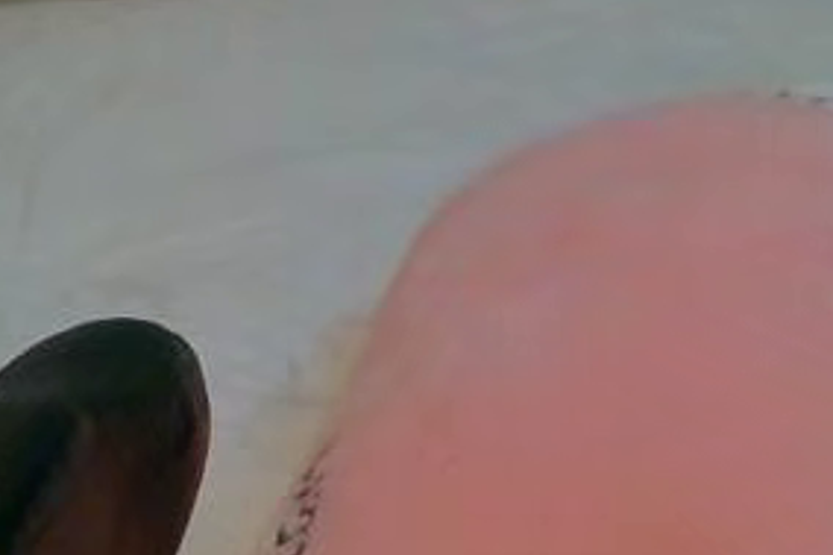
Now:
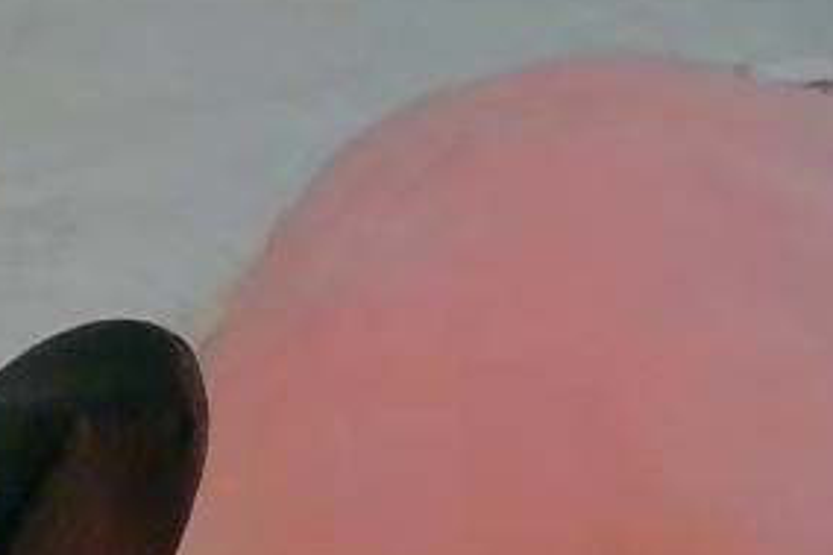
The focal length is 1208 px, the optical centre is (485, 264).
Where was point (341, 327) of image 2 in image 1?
[475, 432]
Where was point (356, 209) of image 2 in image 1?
[474, 297]
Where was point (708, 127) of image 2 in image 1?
[823, 185]
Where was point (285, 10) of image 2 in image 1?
[364, 51]
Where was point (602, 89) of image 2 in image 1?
[708, 148]
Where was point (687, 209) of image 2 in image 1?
[814, 282]
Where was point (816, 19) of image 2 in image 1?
out of view
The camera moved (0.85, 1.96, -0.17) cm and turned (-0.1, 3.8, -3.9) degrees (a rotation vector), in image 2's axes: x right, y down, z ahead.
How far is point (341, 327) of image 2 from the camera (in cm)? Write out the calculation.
In image 1: (475, 432)
Lens distortion: small
With the camera's turn undone = (475, 432) rotated by (0.1, -3.8, 3.9) degrees = (383, 427)
Disparity in y = 427 - 327 = 100 px
Pixels from centre = 427 - 264 = 163 px
Depth = (focal length · move down - pixels from centre · move ahead) / disparity = (1208 · 1.96 - 163 · (-0.17)) / 100 = (2367.68 - (-27.71)) / 100 = 2395.39 / 100 = 24.0 cm
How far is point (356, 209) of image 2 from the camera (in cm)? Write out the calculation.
In image 1: (474, 297)
Lens distortion: small
With the camera's turn undone = (474, 297) rotated by (0.1, -3.8, 3.9) degrees = (392, 291)
Disparity in y = 291 - 209 = 82 px
Pixels from centre = 291 - 264 = 27 px
Depth = (focal length · move down - pixels from centre · move ahead) / disparity = (1208 · 1.96 - 27 · (-0.17)) / 82 = (2367.68 - (-4.59)) / 82 = 2372.27 / 82 = 28.9 cm
